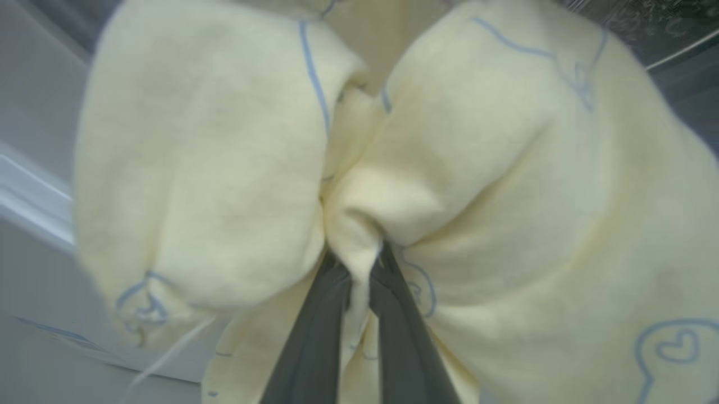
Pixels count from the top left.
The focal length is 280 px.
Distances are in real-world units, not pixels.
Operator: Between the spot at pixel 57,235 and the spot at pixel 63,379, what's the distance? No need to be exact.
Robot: About 0.35m
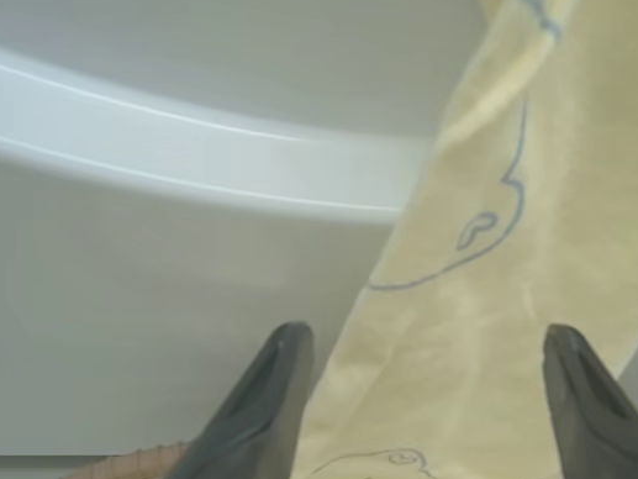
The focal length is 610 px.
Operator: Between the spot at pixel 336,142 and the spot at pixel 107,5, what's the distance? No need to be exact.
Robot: About 0.06m
